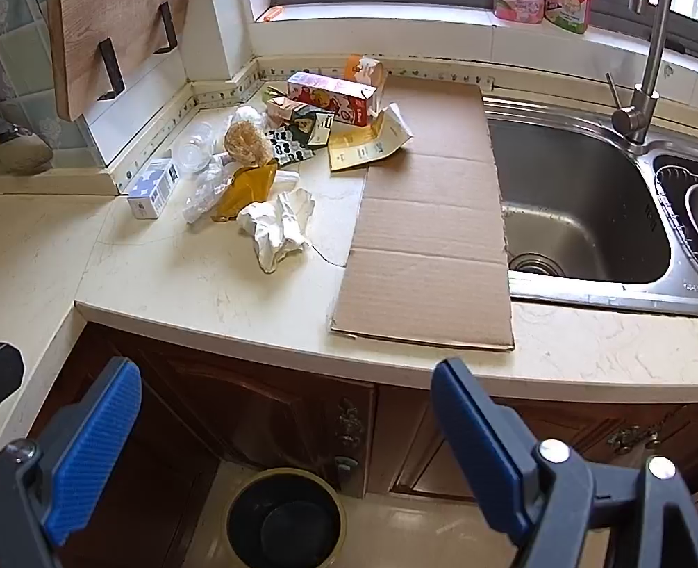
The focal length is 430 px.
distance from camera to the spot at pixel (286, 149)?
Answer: Roughly 21.3 in.
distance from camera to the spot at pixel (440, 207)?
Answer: Roughly 18.4 in.
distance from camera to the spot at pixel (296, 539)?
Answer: Roughly 34.8 in.
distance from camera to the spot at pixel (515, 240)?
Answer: Roughly 28.3 in.
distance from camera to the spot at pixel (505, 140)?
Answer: Roughly 25.7 in.
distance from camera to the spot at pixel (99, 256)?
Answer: Roughly 17.7 in.
